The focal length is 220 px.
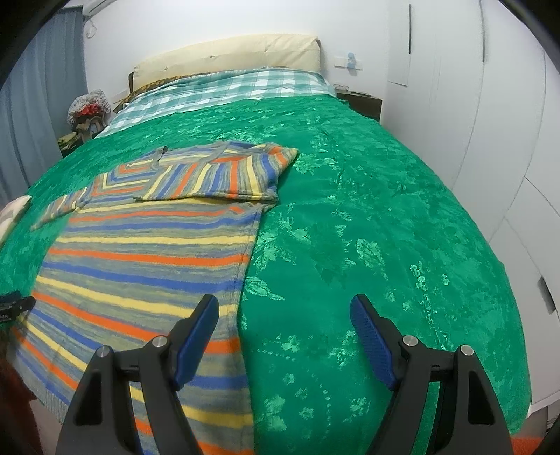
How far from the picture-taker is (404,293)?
0.500 feet

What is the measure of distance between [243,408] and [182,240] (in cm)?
17.1

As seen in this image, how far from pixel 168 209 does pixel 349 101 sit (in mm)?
1551

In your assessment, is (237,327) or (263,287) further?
(263,287)

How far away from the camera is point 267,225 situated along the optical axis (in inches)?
8.83

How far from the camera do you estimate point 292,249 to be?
199 mm

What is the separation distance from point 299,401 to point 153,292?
0.150 m

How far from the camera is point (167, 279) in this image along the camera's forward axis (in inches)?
6.87

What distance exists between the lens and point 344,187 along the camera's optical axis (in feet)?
0.872

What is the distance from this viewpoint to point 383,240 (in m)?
0.197

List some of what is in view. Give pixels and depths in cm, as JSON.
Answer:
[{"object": "striped knit sweater", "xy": [147, 259], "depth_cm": 19.0}]

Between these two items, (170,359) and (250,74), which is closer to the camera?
(170,359)

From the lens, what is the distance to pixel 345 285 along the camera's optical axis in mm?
168

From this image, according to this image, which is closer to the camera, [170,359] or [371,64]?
[170,359]

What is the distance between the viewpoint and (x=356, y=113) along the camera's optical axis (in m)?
0.583

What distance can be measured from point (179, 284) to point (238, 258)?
59mm

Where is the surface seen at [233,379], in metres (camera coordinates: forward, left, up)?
(0.118, 0.033, -0.095)

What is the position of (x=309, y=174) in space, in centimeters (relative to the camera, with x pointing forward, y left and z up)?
(29.5, -3.7, 8.8)
